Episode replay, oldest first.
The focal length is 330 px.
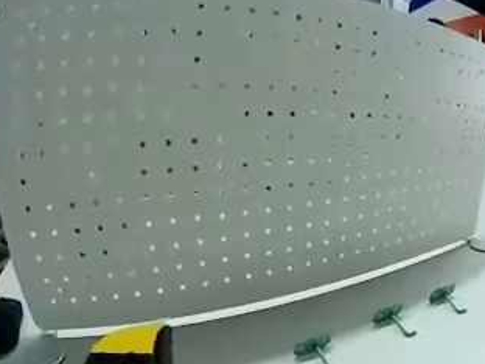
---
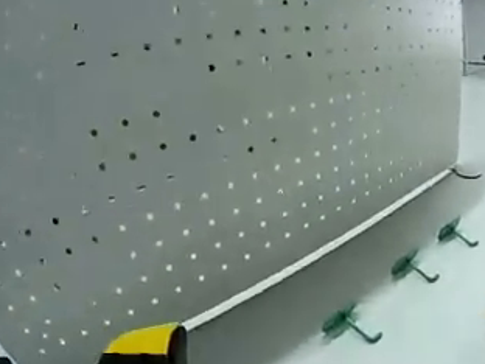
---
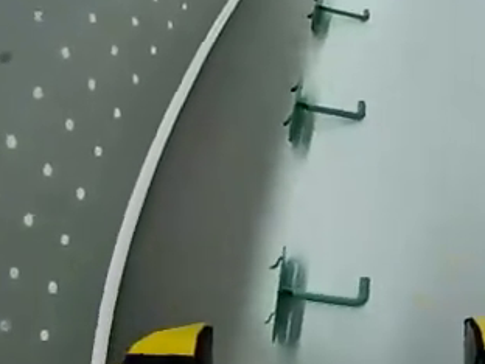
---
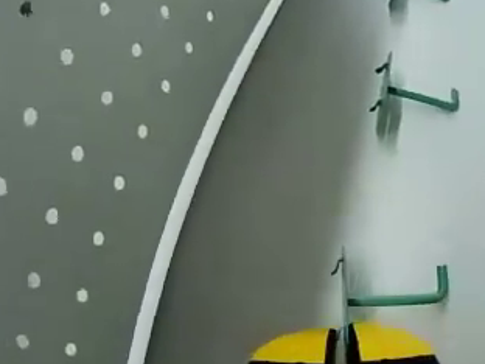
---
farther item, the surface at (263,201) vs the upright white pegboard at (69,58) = surface at (263,201)
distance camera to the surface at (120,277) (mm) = 146
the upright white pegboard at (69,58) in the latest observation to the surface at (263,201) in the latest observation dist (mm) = 112
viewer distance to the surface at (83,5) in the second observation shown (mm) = 193
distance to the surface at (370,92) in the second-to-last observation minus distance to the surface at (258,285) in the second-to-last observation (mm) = 29
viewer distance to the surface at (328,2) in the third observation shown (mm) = 249
